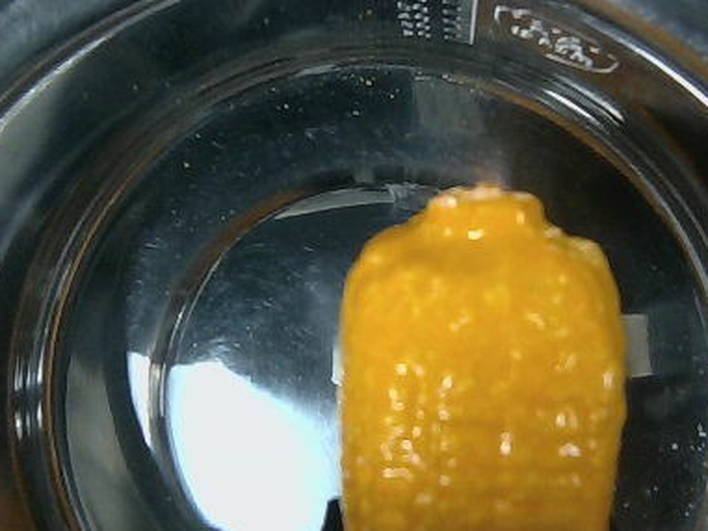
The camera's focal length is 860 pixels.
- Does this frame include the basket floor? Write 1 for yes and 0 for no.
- 0
